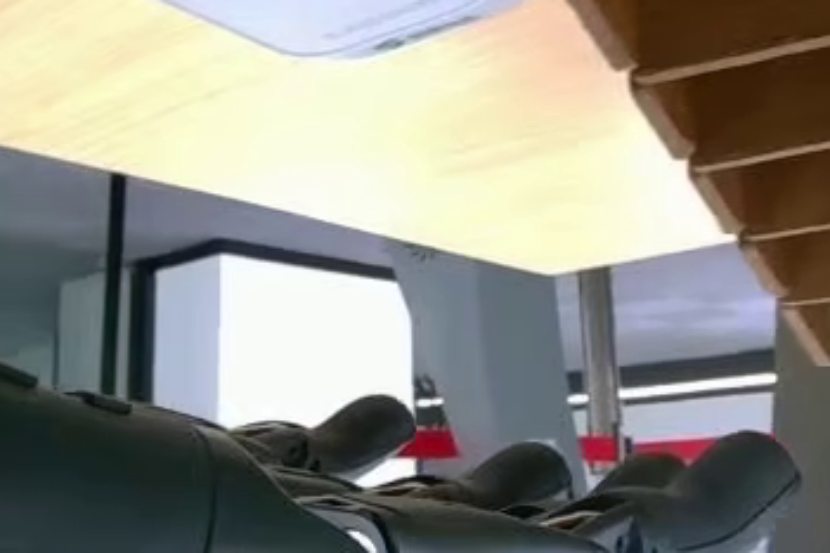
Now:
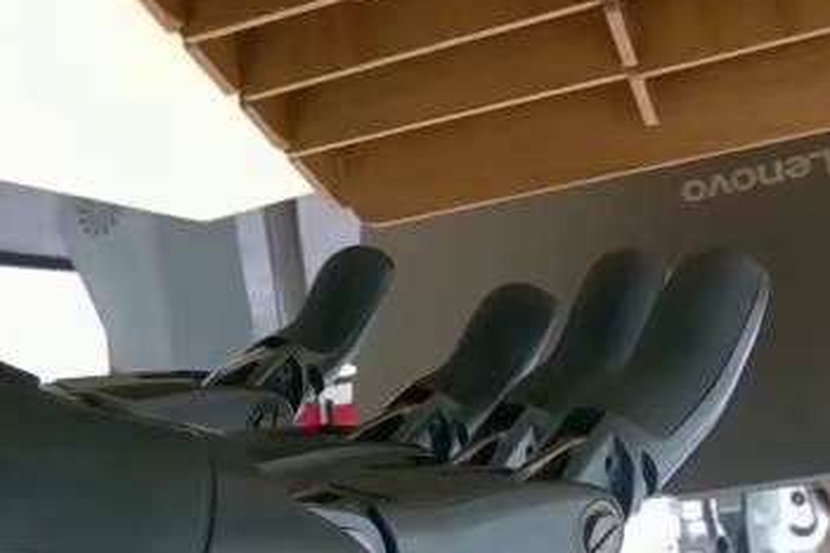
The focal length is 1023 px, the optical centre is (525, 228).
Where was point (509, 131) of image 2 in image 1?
out of view
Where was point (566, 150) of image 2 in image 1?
out of view
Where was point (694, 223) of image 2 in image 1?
out of view
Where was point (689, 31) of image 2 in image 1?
out of view
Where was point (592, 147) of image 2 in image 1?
out of view
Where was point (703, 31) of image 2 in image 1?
out of view
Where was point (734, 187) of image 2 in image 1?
out of view
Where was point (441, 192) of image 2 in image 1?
out of view
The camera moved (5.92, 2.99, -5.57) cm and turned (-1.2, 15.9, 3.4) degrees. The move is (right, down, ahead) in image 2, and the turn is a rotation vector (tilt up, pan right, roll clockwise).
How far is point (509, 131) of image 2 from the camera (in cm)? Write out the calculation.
Match in image 1: out of view, so can't triangulate
Depth by eye: about 28.5 cm
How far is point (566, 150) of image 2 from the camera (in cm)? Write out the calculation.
Match in image 1: out of view, so can't triangulate
Depth by eye: about 28.2 cm
